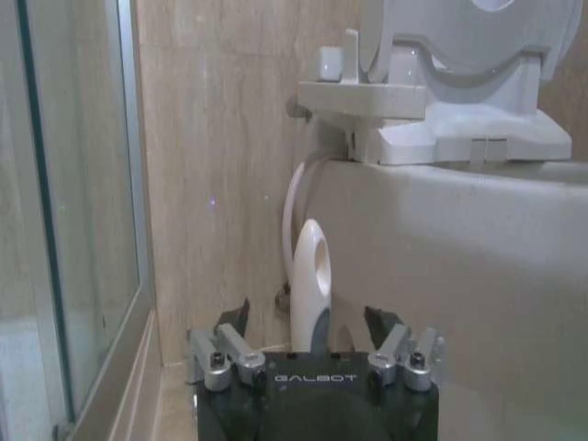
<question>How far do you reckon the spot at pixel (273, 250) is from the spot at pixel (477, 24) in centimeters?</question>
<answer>roughly 53.6 centimeters</answer>
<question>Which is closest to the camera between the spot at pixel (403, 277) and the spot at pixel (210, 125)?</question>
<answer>the spot at pixel (403, 277)</answer>
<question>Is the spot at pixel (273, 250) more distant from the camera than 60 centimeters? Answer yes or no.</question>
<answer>yes</answer>
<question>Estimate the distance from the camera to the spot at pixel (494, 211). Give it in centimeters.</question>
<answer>roughly 30.1 centimeters</answer>
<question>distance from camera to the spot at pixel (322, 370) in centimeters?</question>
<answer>roughly 13.1 centimeters</answer>
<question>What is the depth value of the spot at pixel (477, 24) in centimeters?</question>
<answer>roughly 48.7 centimeters</answer>
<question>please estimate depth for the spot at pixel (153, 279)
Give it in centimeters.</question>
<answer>roughly 68.9 centimeters</answer>
